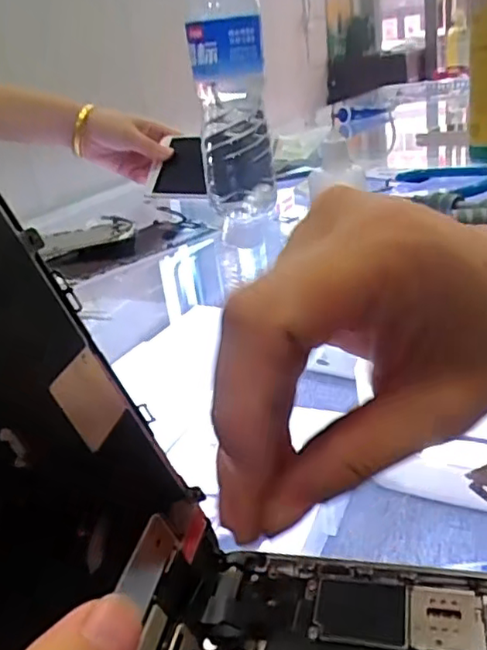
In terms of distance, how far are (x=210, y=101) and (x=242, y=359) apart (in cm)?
41.2

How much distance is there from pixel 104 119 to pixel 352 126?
553 millimetres

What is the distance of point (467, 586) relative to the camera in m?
0.15

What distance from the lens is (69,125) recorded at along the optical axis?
654mm

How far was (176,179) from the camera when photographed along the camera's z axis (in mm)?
633

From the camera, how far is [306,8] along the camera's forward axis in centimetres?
258.9

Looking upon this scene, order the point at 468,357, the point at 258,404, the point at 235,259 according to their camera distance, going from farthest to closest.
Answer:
the point at 235,259
the point at 468,357
the point at 258,404

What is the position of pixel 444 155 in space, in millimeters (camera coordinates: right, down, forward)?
(268, -227, 796)

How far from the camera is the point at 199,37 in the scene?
46.1 centimetres

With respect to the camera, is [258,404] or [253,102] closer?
[258,404]

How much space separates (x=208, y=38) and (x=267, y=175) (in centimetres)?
13.1

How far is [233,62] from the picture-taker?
46.9 cm

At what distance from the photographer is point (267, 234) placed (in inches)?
22.17

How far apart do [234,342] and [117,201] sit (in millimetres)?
575

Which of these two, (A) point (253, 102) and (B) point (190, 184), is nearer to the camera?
(A) point (253, 102)

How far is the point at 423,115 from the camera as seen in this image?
156.5 cm

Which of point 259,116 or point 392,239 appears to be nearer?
point 392,239

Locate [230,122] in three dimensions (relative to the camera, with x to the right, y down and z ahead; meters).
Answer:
(-0.011, -0.171, 0.504)

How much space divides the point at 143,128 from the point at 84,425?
1.948 ft

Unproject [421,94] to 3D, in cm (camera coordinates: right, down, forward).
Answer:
(43.6, -56.5, 145.1)

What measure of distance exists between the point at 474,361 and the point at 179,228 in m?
0.40

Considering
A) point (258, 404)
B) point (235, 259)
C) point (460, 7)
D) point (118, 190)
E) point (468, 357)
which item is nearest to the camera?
point (258, 404)

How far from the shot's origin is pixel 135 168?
0.67 m
